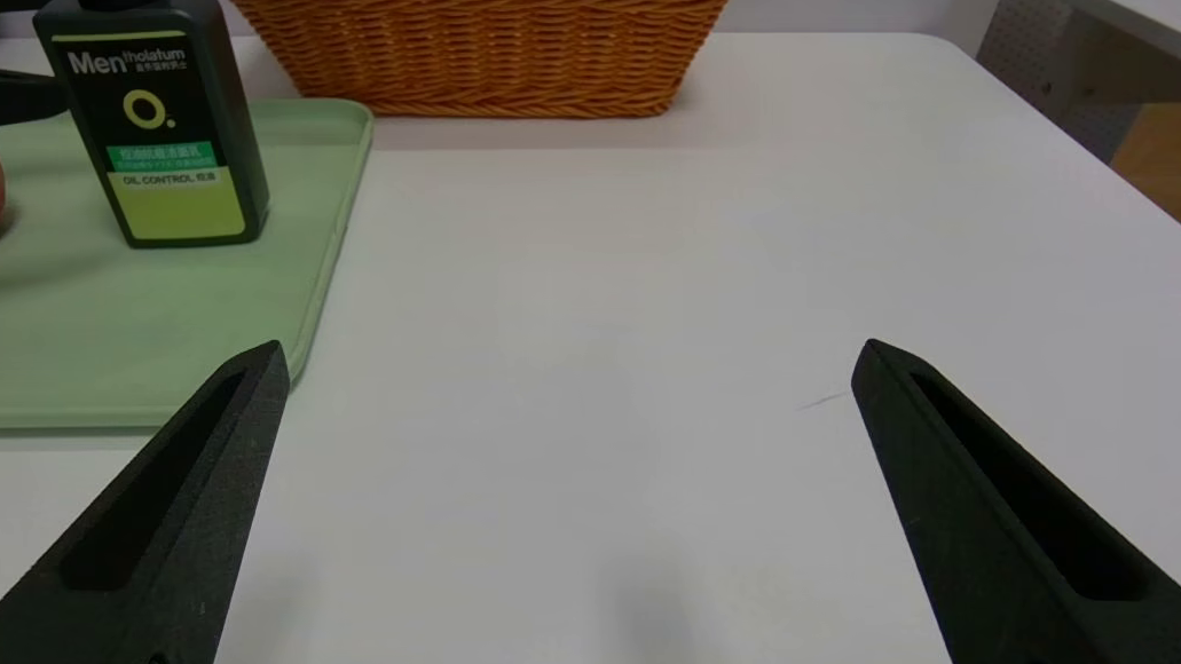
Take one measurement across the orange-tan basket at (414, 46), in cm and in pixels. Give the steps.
Physical size ≈ 24.0 cm
Edge pixels: (269, 48), (698, 48)
Size in pixels = 698 - 269 = 429 px
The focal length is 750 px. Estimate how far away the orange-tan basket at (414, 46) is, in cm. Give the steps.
Distance = focal length * physical size / size in pixels = 750 * 24.0 / 429 = 42.0 cm
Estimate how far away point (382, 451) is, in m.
0.25
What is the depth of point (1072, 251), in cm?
33.8
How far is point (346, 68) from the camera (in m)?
0.42
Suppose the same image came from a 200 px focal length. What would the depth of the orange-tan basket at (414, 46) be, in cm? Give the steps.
Distance = focal length * physical size / size in pixels = 200 * 24.0 / 429 = 11.2 cm
